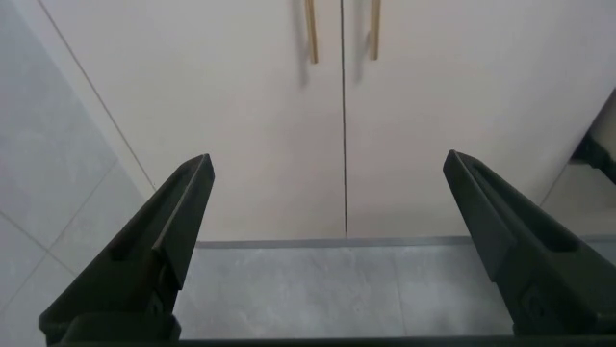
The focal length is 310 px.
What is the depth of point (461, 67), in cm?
45.8
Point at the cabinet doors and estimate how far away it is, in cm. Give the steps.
Pixel: (434, 115)
Edges: (346, 119), (593, 119)
Span in pixels = 593 - 346 = 247 px
Actual span ≈ 40.5 cm
Distance = focal length · actual span / span in pixels = 310 · 40.5 / 247 = 50.8 cm
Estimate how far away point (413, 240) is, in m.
0.860
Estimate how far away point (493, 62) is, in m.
0.449
